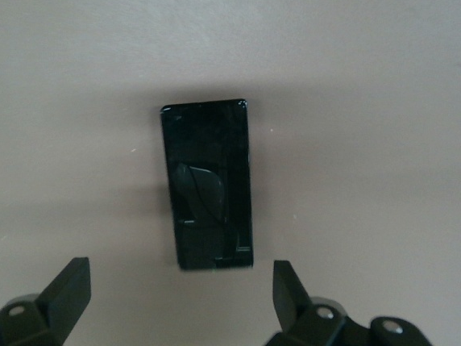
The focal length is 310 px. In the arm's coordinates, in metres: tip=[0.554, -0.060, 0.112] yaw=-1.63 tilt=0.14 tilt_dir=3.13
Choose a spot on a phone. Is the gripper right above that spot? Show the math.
Phone: at (207, 198)
Spot straight below the gripper: (190, 189)
Error right in the image ≈ 0.015 m
Error up in the image ≈ -0.009 m
Image right, in the arm's axes = (cos(yaw), sin(yaw)) = (cos(-1.63), sin(-1.63)) = (-0.059, -0.998)
Image up, in the arm's axes = (-sin(yaw), cos(yaw)) = (0.998, -0.059)
Move = error right × image right + error up × image up = 0.015 × (-0.059, -0.998) + (-0.009) × (0.998, -0.059) = (-0.010, -0.014) m
New position = tip + move = (0.554, -0.060) + (-0.010, -0.014) = (0.544, -0.074) m
Length of the move = √((-0.010)² + (-0.014)²) = 0.017 m
Lined up (within 0.02 m)? 0.017 < 0.02, so yes
